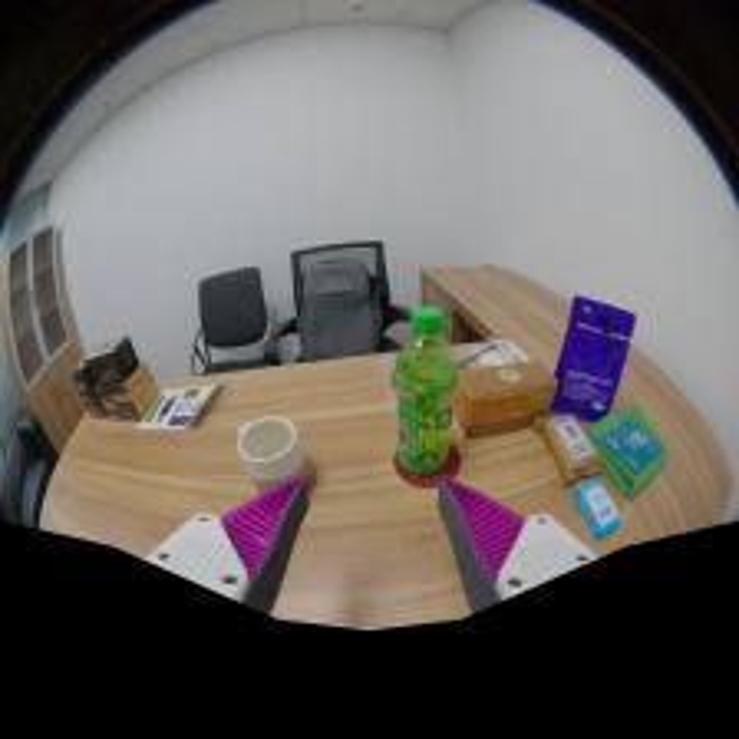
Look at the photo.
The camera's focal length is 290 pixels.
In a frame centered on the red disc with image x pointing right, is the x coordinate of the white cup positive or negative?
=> Negative.
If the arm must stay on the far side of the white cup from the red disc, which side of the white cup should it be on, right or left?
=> Left.
